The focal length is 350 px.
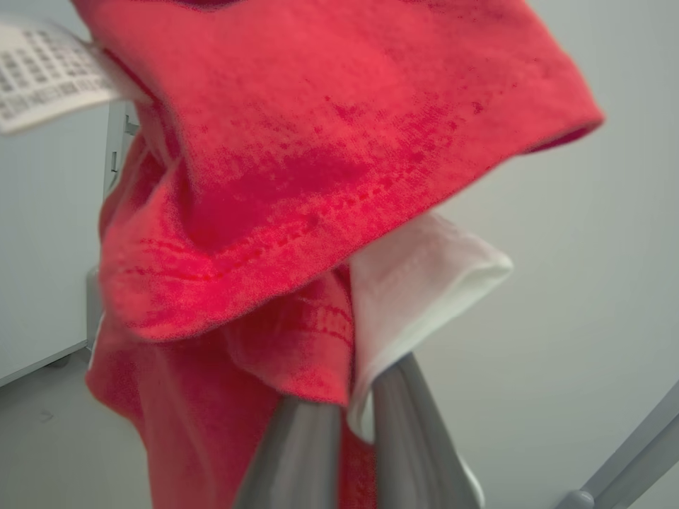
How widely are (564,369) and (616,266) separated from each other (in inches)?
6.87

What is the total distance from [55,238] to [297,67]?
25.64 inches

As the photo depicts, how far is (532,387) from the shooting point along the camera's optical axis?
21.43 inches

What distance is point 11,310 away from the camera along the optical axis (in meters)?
0.53

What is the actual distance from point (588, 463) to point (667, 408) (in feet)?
0.49

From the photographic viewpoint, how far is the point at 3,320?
20.75 inches

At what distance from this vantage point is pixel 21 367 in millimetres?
587

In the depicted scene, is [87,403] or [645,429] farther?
[87,403]

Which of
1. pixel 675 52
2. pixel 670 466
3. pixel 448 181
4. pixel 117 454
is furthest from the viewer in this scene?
pixel 117 454

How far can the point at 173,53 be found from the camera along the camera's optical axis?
0.07 metres

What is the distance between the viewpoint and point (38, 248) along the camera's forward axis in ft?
1.75

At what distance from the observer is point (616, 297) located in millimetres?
474

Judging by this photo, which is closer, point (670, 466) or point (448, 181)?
point (448, 181)

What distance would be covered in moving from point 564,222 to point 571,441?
0.36 m

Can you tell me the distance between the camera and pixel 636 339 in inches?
18.79

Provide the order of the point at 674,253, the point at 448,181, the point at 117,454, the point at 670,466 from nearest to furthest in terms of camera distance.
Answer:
the point at 448,181
the point at 674,253
the point at 670,466
the point at 117,454

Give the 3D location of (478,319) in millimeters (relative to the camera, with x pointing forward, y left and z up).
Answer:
(549, -222, -103)

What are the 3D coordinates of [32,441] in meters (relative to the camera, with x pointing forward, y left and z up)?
(0.574, 0.528, -0.322)

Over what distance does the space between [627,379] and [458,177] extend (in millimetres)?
615

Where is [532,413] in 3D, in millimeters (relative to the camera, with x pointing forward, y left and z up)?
(555, -316, -261)

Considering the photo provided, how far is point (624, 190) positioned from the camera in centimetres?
44.0

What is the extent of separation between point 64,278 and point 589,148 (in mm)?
842

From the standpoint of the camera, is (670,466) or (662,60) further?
(670,466)
